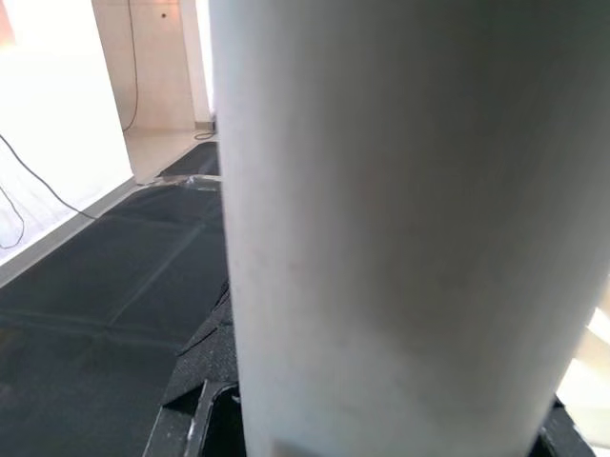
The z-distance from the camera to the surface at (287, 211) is 0.048 m.
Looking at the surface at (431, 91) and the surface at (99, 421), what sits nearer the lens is the surface at (431, 91).
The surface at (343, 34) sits 0.040 m from the camera.
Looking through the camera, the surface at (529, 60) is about 0.038 m away.
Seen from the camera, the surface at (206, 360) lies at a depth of 0.067 m.
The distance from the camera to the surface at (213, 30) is 0.048 m.
